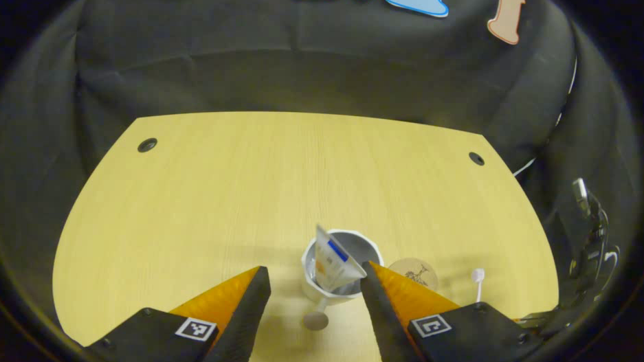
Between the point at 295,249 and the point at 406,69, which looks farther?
the point at 406,69

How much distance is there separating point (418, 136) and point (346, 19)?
46.1 centimetres

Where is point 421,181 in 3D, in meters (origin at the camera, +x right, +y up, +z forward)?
(0.236, -0.002, 0.482)

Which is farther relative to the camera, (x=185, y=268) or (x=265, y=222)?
(x=265, y=222)

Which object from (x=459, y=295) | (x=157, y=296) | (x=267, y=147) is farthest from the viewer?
(x=267, y=147)

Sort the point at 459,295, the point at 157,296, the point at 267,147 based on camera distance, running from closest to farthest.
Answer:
the point at 157,296, the point at 459,295, the point at 267,147

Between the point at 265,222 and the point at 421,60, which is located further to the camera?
the point at 421,60

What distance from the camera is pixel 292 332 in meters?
0.235

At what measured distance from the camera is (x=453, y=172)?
20.63 inches

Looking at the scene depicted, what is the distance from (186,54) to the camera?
49.6cm

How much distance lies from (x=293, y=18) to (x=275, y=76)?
219 millimetres

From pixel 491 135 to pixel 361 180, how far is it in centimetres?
72.1

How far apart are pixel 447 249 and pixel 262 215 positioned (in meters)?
0.357

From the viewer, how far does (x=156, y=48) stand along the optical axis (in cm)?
44.5

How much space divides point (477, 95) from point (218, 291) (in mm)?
908

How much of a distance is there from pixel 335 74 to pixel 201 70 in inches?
17.15

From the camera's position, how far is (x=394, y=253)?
0.344m

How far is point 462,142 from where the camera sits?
0.659 metres

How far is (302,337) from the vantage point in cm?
23.2

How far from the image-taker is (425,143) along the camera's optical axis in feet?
1.995

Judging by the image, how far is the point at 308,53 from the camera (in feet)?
1.794

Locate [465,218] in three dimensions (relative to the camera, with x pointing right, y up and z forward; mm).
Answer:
(326, -96, 416)

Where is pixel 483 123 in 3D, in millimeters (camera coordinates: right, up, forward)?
(654, 256, 683)
